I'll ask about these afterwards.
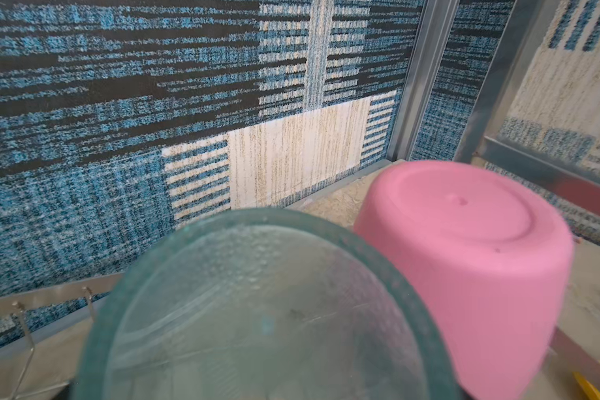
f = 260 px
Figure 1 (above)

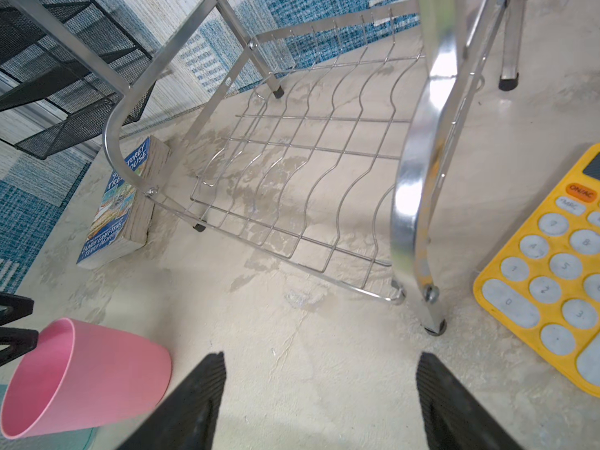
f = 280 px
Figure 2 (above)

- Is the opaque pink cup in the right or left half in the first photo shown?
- right
